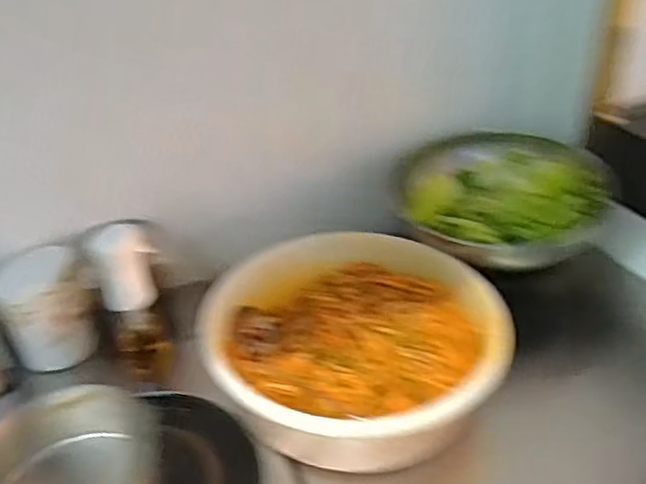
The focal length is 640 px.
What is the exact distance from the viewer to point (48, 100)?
1.059 m

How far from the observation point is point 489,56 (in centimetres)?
108.1

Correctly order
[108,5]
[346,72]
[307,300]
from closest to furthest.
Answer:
1. [307,300]
2. [108,5]
3. [346,72]

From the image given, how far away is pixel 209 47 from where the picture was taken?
1128 millimetres

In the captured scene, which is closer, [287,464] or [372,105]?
[287,464]

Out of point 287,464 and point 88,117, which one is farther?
point 88,117

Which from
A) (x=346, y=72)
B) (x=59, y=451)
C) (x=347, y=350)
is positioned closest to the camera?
(x=59, y=451)

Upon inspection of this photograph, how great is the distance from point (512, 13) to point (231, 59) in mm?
475

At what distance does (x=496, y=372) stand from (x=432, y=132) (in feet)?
1.918

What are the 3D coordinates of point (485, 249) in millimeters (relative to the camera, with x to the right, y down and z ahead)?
(217, 10, 879)

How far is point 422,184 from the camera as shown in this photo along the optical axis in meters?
0.973

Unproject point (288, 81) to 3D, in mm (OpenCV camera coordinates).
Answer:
(-63, -295, 1169)

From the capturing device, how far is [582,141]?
3.408ft

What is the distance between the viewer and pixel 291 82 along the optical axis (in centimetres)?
117.2

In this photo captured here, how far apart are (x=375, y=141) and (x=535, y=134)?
0.282 metres

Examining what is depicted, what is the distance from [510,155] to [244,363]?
573 millimetres

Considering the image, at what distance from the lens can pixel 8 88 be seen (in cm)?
101.6

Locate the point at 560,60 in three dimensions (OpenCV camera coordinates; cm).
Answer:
(36.4, -27.9, 101.4)

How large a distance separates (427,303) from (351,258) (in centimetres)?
12.3

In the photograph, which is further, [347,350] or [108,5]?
[108,5]

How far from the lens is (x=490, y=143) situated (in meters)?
1.106

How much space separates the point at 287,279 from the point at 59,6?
58.5cm

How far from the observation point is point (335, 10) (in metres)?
1.120
